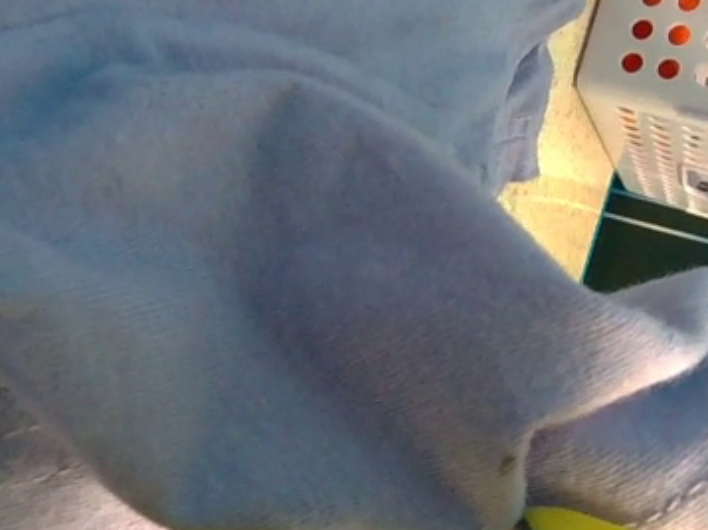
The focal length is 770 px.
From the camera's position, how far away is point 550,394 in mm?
81

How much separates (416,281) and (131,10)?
0.171 ft

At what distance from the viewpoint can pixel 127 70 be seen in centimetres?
10.0

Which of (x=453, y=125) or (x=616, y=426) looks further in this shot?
(x=453, y=125)

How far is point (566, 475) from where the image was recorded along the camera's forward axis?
0.084 meters

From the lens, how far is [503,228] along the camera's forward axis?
0.089 metres

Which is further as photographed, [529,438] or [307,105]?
[307,105]

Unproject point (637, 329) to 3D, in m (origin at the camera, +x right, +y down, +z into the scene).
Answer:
(0.031, 0.007, 0.081)

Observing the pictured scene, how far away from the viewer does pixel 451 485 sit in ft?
0.278

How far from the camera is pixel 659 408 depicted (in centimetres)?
8.5

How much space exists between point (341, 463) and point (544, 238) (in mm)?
294

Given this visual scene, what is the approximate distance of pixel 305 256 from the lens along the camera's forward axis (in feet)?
0.317

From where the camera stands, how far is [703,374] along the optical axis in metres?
0.087

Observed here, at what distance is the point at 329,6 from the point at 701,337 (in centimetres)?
9.5

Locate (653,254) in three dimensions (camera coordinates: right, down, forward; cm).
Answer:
(21.6, -0.8, 54.0)

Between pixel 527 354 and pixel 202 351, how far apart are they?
36 millimetres

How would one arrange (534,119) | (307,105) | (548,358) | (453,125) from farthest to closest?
(534,119) > (453,125) > (307,105) > (548,358)

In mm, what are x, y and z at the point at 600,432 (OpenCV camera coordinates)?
(27, 19, 84)

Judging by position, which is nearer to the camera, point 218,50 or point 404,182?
point 404,182

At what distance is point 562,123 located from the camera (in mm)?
332

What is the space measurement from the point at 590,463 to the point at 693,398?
1.5cm

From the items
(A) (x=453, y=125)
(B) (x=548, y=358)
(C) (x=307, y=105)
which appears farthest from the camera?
(A) (x=453, y=125)
